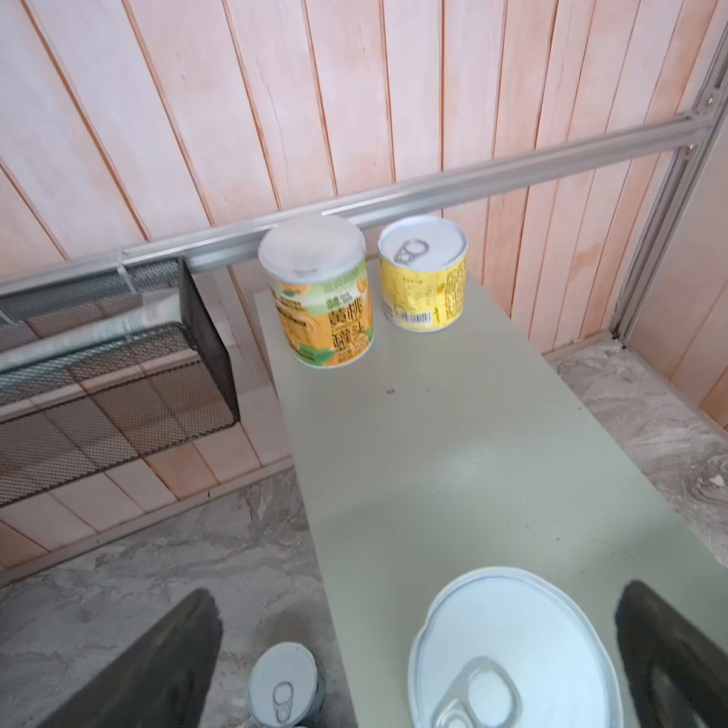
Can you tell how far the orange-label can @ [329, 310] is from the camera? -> 11.7 in
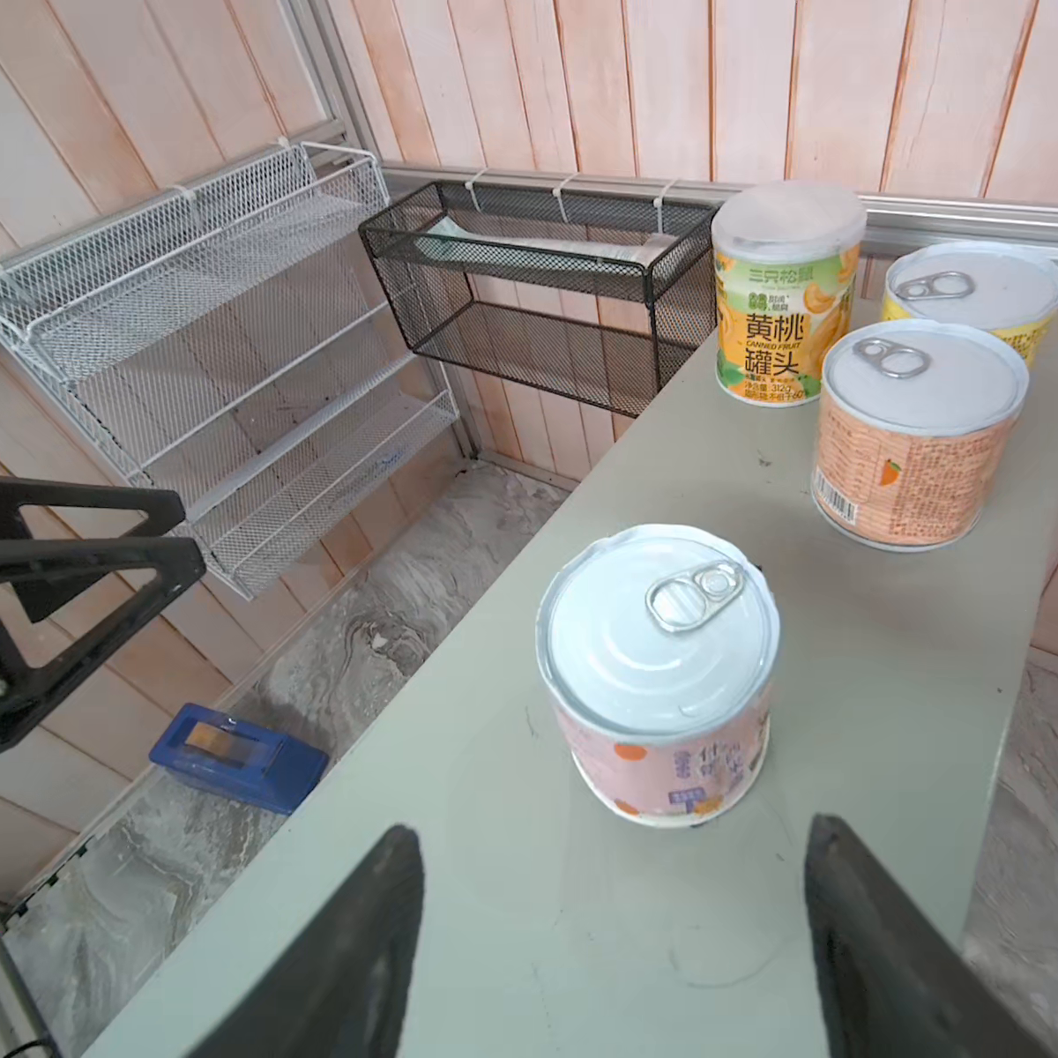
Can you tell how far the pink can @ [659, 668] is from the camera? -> 6.8 in
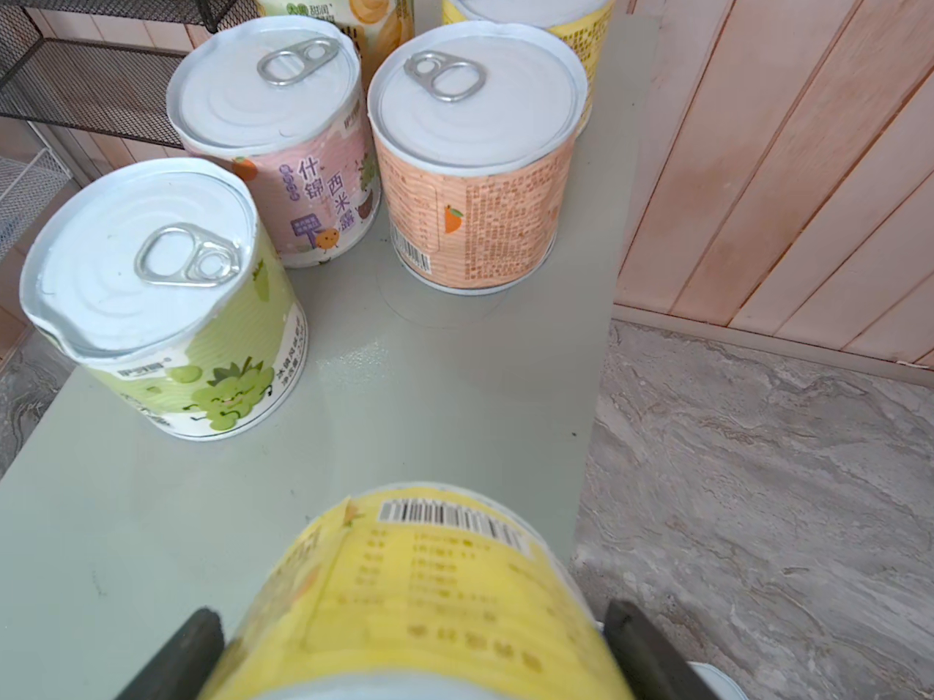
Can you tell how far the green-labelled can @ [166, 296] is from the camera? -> 5.8 in
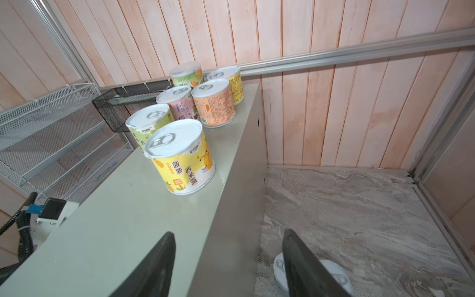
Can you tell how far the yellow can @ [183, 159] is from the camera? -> 7.3 in
